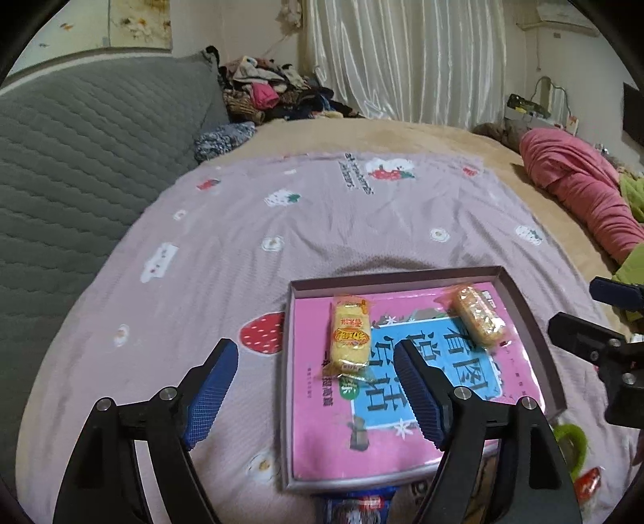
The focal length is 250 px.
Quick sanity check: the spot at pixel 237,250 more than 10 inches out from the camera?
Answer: Yep
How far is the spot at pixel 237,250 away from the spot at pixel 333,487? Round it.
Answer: 14 inches
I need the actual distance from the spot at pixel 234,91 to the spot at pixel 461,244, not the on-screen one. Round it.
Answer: 64 inches
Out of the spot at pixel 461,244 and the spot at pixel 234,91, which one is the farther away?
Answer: The spot at pixel 234,91
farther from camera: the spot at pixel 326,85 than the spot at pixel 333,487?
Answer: Yep
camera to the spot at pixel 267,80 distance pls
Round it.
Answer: 49 inches
